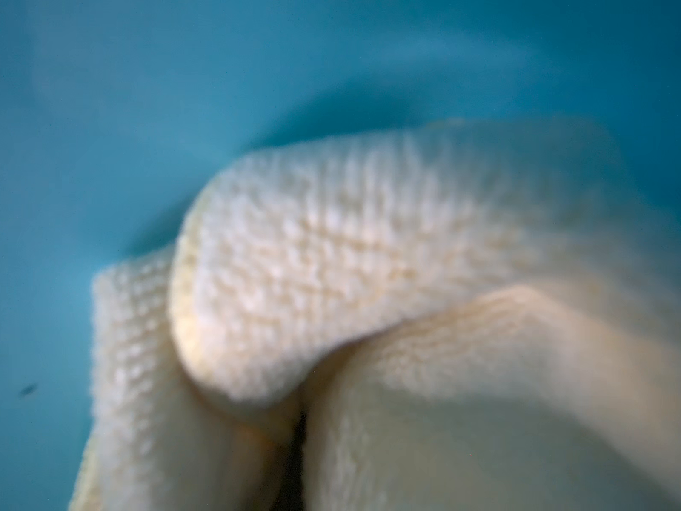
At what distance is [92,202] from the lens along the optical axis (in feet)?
0.195

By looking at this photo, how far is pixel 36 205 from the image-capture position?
0.059 meters

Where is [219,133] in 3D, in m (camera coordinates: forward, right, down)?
(0.054, -0.024, -0.022)

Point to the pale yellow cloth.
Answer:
(354, 288)

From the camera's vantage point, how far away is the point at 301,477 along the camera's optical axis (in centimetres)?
7.7

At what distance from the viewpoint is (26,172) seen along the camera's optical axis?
0.056m

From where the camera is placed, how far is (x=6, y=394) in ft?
0.265

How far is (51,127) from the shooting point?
0.054 m

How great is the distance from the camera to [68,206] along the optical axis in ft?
0.195

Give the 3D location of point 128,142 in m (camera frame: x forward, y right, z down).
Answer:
(0.055, -0.043, -0.021)

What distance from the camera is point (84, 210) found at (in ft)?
0.197
